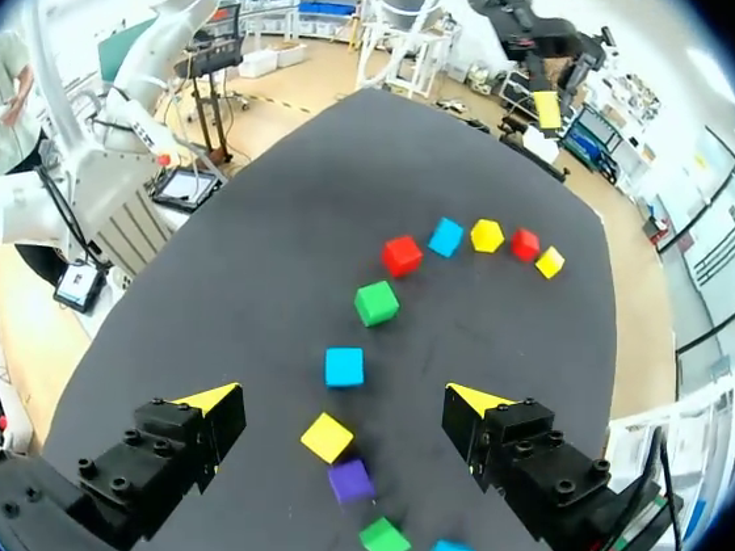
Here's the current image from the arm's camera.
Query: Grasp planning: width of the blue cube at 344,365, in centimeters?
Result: approx. 3.3 centimeters
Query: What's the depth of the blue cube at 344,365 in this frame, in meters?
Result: approx. 0.226 meters
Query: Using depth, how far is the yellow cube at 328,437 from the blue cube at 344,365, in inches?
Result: approx. 2.5 inches
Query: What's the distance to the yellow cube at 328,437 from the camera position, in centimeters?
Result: approx. 19.6 centimeters
